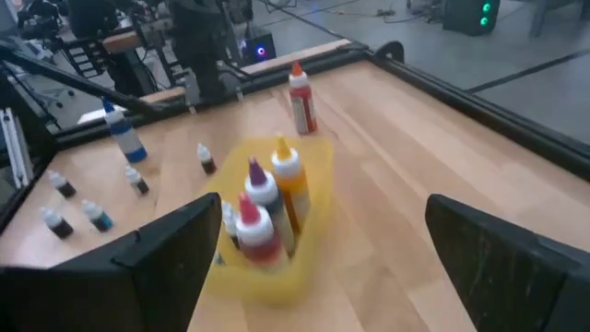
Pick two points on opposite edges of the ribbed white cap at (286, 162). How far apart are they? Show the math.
True size ≈ 2.6 cm
Edge pixels: (272, 166), (299, 160)
Apparent size = √((299 - 272)² + (166 - 160)²) = 28 px
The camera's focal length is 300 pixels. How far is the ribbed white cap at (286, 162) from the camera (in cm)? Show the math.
Distance from the camera = focal length × true size / apparent size = 300 × 2.6 / 28 = 27.9 cm
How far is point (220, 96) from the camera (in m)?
0.648
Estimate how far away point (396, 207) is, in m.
0.333
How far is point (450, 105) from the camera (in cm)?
47.6
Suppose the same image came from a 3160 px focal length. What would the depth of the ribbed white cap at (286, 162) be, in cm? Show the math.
Distance from the camera = focal length × true size / apparent size = 3160 × 2.6 / 28 = 293.4 cm
